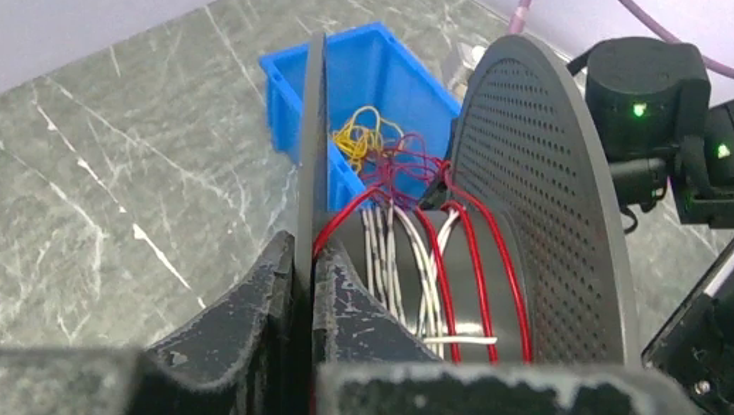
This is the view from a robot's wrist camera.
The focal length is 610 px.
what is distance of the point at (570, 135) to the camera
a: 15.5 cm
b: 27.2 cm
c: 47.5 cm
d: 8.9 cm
a

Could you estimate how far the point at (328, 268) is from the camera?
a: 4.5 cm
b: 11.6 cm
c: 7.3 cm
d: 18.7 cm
b

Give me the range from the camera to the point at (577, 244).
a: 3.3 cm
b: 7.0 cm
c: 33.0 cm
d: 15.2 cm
d

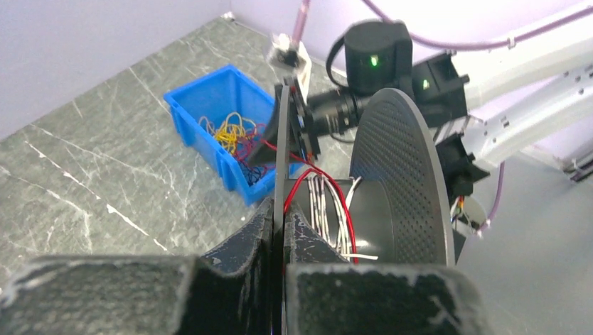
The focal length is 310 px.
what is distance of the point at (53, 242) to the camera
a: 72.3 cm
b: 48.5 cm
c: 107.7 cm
b

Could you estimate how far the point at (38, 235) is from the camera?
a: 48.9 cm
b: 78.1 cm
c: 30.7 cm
a

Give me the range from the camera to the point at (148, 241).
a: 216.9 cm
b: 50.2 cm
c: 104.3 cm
b

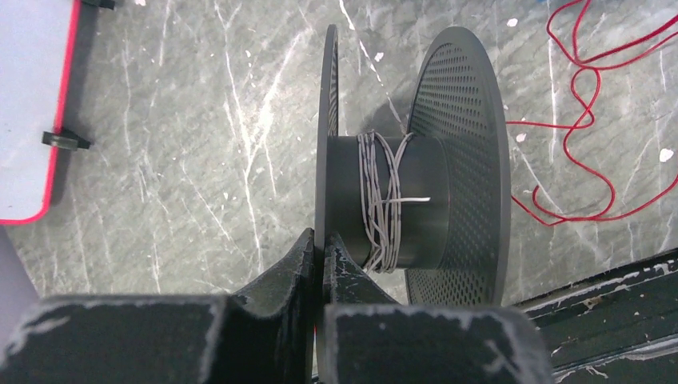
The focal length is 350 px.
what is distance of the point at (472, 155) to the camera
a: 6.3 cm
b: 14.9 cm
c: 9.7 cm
b

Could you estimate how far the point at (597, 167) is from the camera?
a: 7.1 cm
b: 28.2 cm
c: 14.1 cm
b

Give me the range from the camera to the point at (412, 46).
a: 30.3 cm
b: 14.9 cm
a

